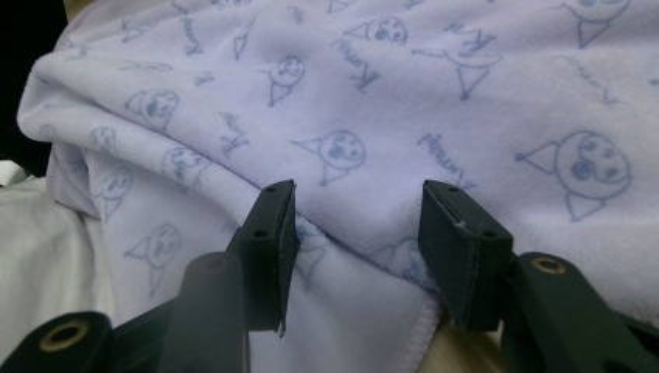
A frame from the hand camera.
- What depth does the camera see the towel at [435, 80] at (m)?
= 0.129
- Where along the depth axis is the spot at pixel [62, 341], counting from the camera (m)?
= 0.054
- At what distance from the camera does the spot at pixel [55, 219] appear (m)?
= 0.231
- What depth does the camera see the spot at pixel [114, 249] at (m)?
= 0.159
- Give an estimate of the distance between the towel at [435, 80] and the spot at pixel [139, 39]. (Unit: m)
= 0.189
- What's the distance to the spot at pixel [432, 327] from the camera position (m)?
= 0.094
